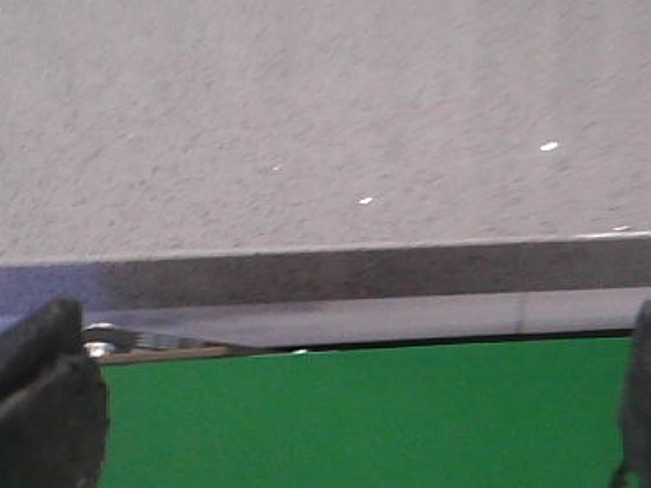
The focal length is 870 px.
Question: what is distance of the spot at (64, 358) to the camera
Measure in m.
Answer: It's 0.100 meters away.

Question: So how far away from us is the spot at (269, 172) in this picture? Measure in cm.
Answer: Close to 50.2 centimeters.

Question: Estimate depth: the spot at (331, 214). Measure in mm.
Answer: 470 millimeters or so.

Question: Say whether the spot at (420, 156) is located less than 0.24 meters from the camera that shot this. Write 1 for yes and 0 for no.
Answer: 0

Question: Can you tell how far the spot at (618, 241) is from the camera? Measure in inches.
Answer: The camera is 17.4 inches from the spot at (618, 241).

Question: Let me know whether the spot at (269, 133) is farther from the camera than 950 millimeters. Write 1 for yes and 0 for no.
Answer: 0

